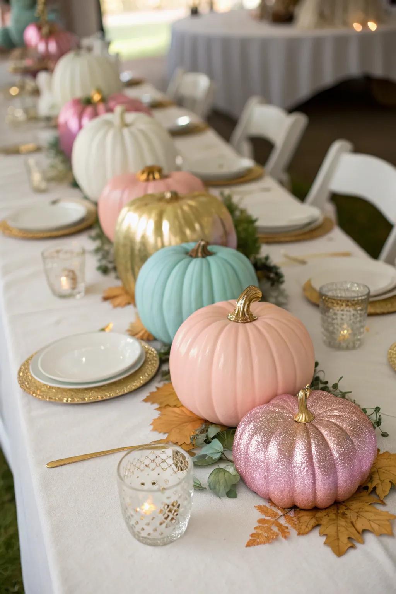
Looking through the camera, the gold glitter charger plate at (89, 393) is about 7.4 ft away.
Going straight from the gold metallic pumpkin at (167, 227) to the gold glitter charger plate at (89, 393) covers 1.7 ft.
From where the picture was taken, the pale pink pumpkin at (239, 357) is about 6.8 ft away.
Seen from the camera, the gold metallic pumpkin at (167, 227) lies at a depth of 8.4 ft.
From the lens, the white dinner plate at (87, 384) is about 7.5 ft away.
